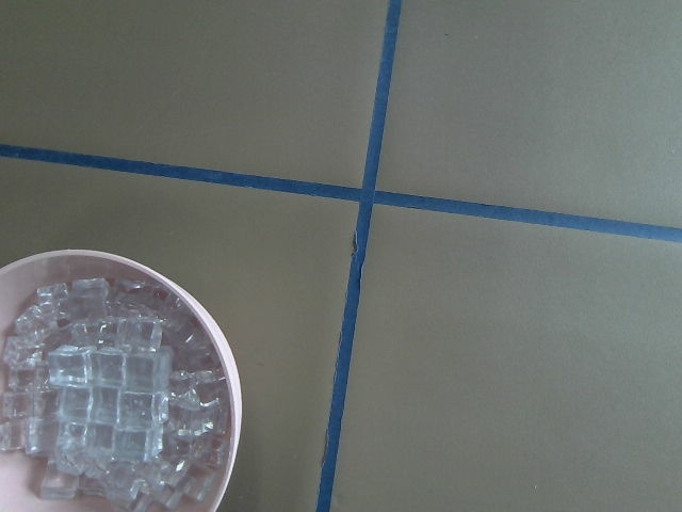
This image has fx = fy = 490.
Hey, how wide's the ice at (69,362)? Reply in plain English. From the image, the width of the ice at (69,362) is estimated at 1.1 inches.
